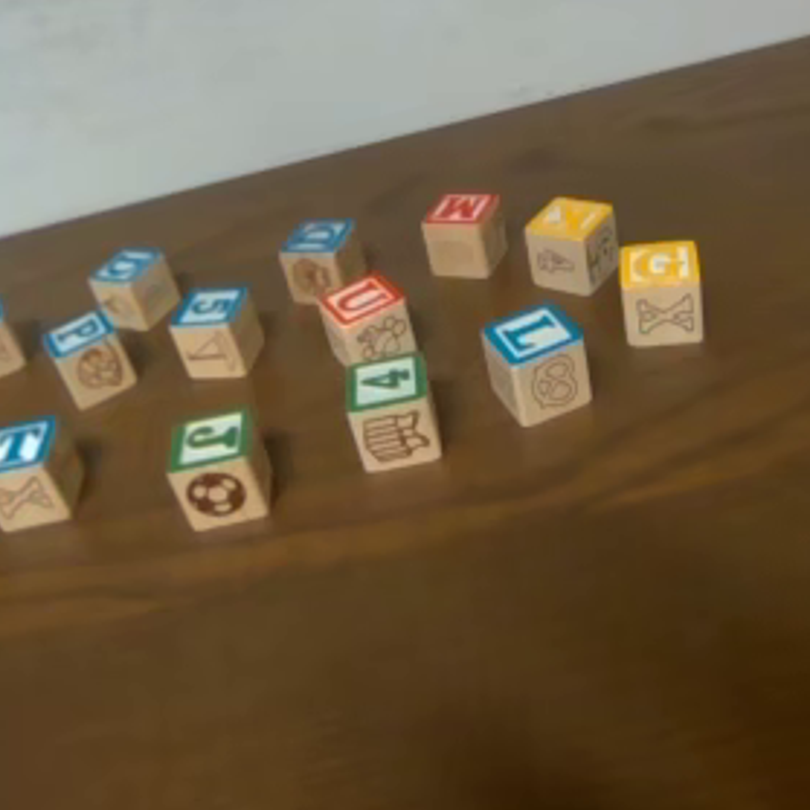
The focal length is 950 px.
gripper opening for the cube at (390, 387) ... 1.2 inches
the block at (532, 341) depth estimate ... 13.8 inches
